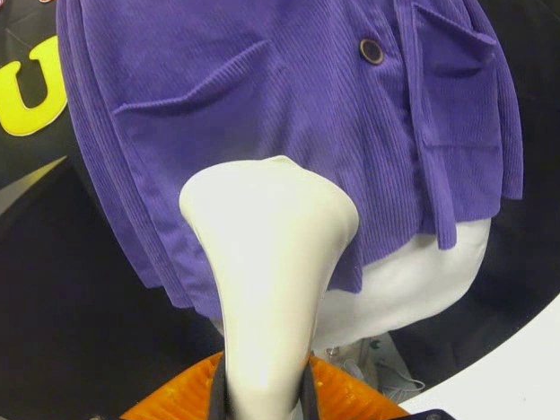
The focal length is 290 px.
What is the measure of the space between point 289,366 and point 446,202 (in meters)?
0.183

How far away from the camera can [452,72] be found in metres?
0.187

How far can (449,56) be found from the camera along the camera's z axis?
0.584ft

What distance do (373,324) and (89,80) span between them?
38.9 centimetres

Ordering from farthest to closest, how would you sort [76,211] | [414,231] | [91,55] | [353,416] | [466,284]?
[466,284] > [76,211] > [414,231] > [91,55] > [353,416]

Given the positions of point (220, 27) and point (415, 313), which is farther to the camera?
point (415, 313)

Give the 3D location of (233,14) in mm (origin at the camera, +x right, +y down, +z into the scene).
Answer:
(-30, -168, 170)

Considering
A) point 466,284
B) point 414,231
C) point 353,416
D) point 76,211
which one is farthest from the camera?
point 466,284

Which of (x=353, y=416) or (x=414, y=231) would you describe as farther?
(x=414, y=231)

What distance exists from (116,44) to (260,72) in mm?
114

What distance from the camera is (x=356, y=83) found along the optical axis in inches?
7.02

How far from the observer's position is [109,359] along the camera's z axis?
0.717 feet

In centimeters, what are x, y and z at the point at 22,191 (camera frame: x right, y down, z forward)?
(-23.0, -2.6, 19.0)

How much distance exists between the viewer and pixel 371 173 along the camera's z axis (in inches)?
8.14

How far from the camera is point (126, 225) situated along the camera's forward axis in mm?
266

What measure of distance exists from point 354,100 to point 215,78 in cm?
9.7

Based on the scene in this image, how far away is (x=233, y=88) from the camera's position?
195mm

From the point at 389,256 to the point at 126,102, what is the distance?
10.55 inches

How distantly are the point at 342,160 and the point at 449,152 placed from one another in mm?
106

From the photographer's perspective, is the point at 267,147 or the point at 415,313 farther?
the point at 415,313

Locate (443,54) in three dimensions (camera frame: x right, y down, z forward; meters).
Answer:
(0.133, -0.146, 0.177)

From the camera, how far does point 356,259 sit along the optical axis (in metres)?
0.229

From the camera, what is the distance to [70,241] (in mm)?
245
